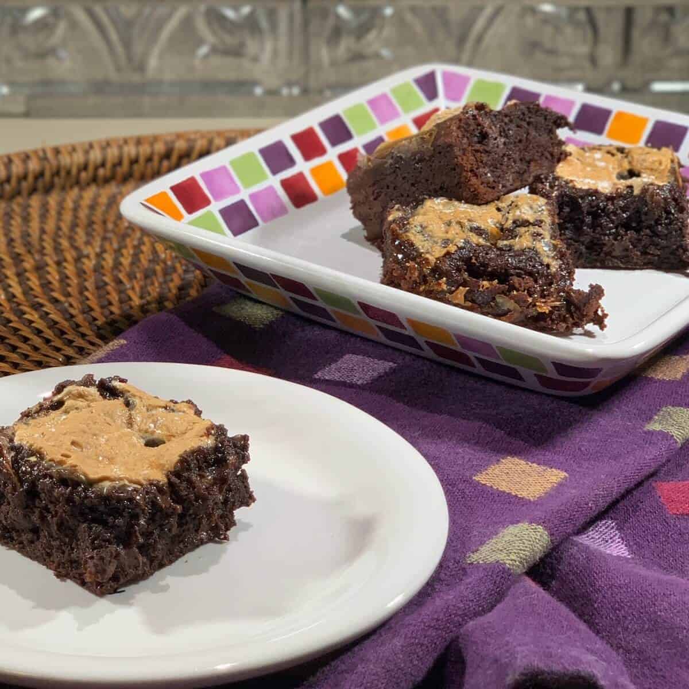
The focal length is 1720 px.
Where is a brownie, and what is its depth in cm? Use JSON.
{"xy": [490, 262], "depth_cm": 53.0}
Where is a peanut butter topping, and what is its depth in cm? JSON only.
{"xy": [115, 434], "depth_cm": 43.2}
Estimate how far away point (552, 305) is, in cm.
51.7
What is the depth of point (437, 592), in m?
0.432
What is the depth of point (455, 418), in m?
0.503
